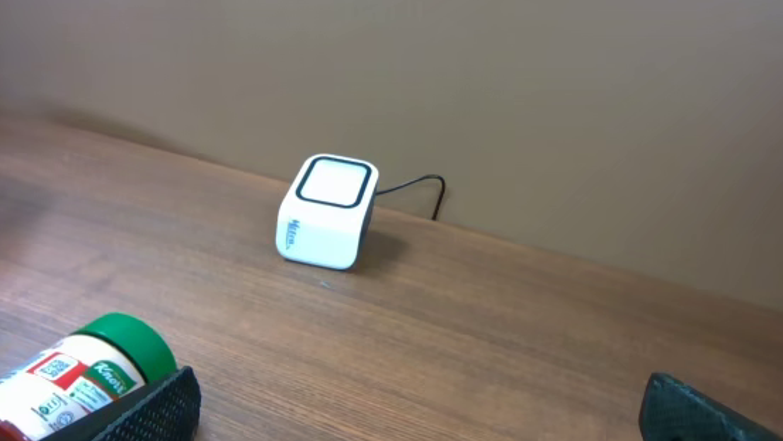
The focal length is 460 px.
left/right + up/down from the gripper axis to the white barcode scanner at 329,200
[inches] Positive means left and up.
4.0, -4.3
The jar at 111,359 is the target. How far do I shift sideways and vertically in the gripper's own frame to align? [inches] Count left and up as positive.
6.9, -4.1
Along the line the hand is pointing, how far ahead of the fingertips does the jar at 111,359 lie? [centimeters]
12.8
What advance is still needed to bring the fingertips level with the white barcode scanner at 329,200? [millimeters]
390
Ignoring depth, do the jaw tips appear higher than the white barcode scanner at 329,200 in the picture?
no
